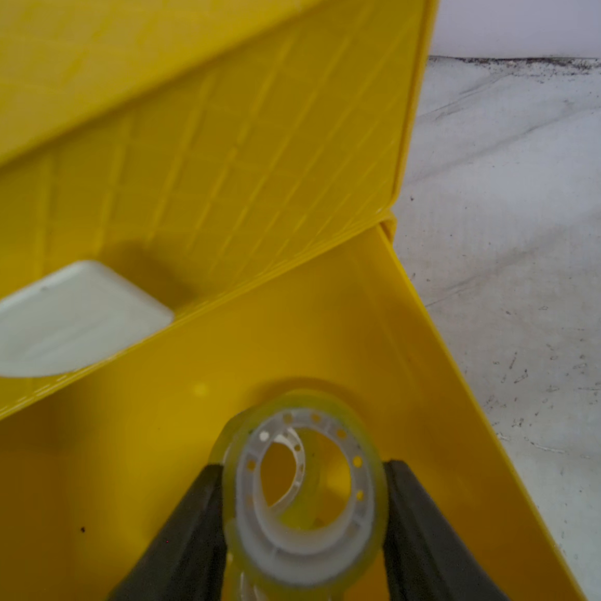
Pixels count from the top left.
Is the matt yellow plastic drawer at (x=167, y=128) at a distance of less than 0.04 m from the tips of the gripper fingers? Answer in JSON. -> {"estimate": false}
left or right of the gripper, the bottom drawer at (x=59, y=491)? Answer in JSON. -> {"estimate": "left"}
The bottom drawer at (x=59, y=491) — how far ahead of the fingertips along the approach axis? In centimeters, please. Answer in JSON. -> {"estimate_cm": 4.3}
